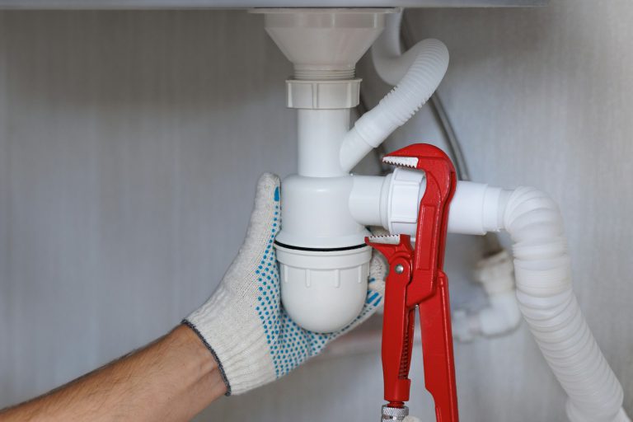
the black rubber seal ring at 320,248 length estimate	7 cm
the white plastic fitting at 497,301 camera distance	99 cm
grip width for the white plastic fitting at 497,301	6 cm
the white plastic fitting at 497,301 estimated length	8 cm
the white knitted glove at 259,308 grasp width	11 cm
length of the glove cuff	8 cm
